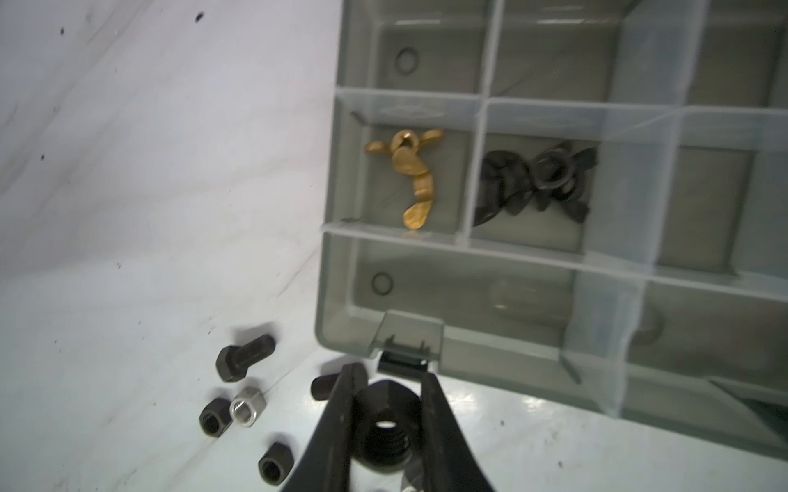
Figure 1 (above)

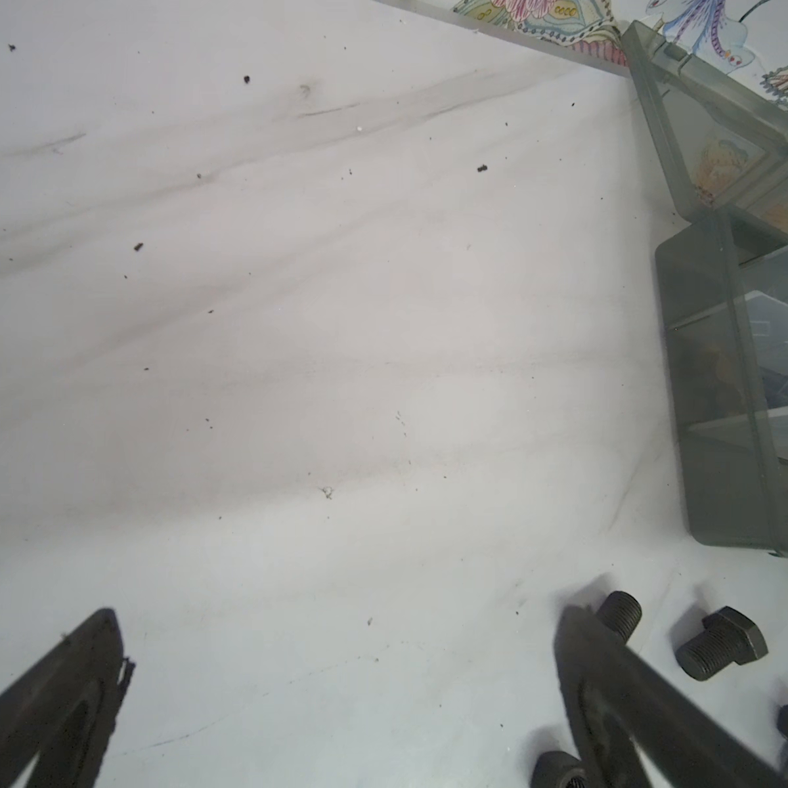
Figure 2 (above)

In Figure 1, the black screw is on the left.
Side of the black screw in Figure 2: right.
